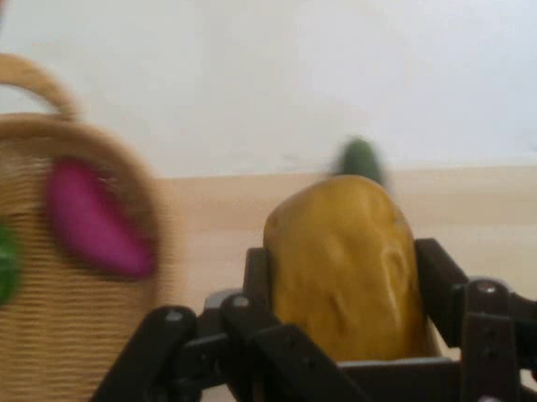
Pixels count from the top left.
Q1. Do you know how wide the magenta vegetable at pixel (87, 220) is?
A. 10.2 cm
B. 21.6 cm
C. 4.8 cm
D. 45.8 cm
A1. C

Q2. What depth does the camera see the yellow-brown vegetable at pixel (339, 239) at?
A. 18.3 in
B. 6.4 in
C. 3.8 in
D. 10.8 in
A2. B

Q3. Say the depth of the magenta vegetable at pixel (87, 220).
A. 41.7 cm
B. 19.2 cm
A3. A

